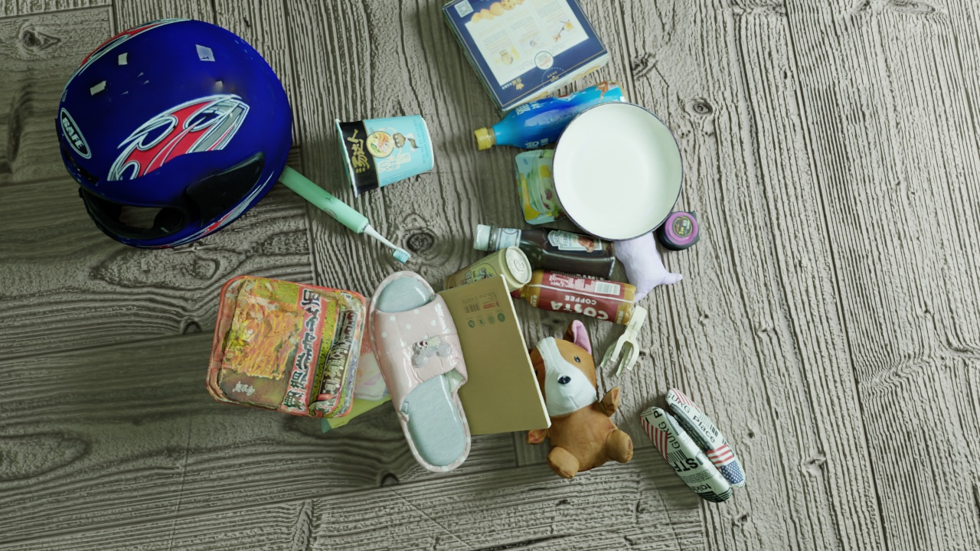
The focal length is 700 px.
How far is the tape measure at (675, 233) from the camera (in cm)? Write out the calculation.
Opposite edges: (656, 231), (699, 231)
Real span ≈ 6.1 cm
Span in pixels = 699 − 656 = 43 px
Depth = focal length × real span / span in pixels = 700 × 6.1 / 43 = 99.3 cm
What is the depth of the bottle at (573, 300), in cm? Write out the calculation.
Opposite edges: (512, 292), (632, 315)
Real span ≈ 17.1 cm
Span in pixels = √((632 − 512)² + (315 − 292)²) = 122 px
Depth = focal length × real span / span in pixels = 700 × 17.1 / 122 = 98.1 cm
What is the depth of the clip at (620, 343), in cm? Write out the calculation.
Opposite edges: (637, 305), (603, 368)
Real span ≈ 10.1 cm
Span in pixels = √((637 − 603)² + (368 − 305)²) = 72 px
Depth = focal length × real span / span in pixels = 700 × 10.1 / 72 = 98.2 cm
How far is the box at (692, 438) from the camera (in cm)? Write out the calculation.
Opposite edges: (653, 406), (728, 499)
Real span ≈ 16.6 cm
Span in pixels = √((728 − 653)² + (499 − 406)²) = 119 px
Depth = focal length × real span / span in pixels = 700 × 16.6 / 119 = 97.6 cm
